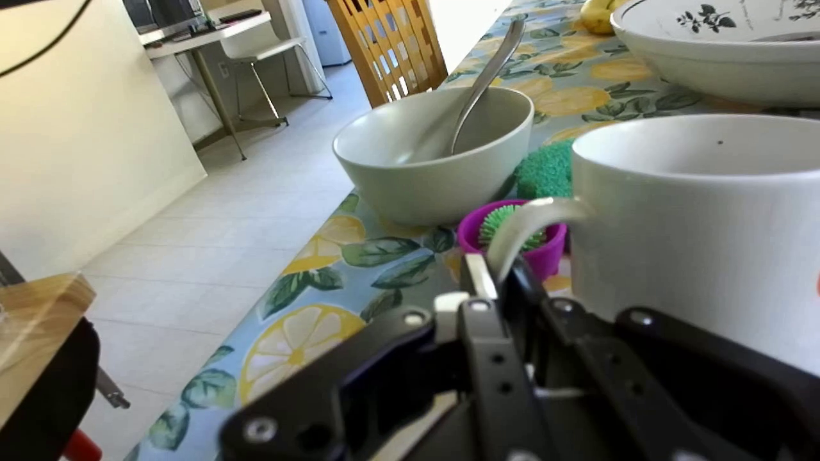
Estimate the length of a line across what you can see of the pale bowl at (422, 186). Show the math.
Real size ≈ 12.4 cm
Edges: (341, 164), (529, 149)
Apparent size = √((529 - 341)² + (164 - 149)²) = 189 px
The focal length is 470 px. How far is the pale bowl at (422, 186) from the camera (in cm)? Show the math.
Depth = focal length × real size / apparent size = 470 × 12.4 / 189 = 30.8 cm
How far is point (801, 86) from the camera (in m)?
0.333
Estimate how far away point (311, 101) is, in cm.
376.5
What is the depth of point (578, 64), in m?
0.592
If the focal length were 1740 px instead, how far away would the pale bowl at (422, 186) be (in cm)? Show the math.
Depth = focal length × real size / apparent size = 1740 × 12.4 / 189 = 114.2 cm
